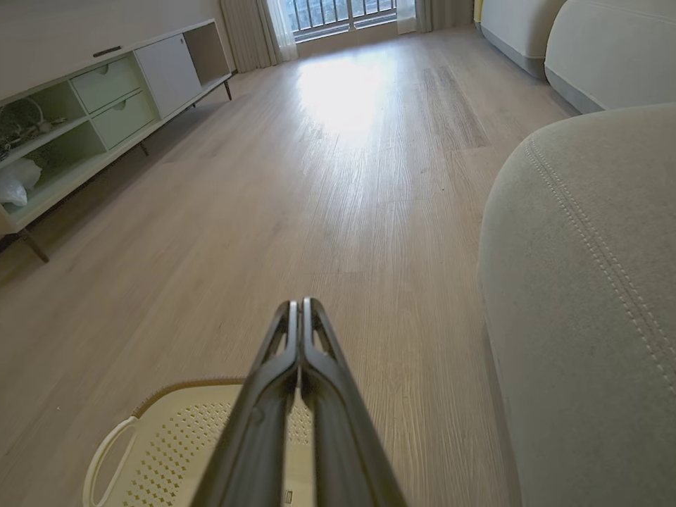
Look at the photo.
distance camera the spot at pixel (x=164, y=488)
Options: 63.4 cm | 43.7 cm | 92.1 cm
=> 43.7 cm
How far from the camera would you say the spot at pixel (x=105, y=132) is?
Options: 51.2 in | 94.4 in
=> 51.2 in
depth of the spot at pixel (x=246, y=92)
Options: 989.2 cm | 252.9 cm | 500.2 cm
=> 252.9 cm
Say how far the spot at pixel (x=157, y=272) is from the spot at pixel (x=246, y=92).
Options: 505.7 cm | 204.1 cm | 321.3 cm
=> 204.1 cm
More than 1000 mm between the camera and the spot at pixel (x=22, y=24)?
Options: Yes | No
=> Yes
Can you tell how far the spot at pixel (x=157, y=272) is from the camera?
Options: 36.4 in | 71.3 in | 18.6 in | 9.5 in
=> 36.4 in
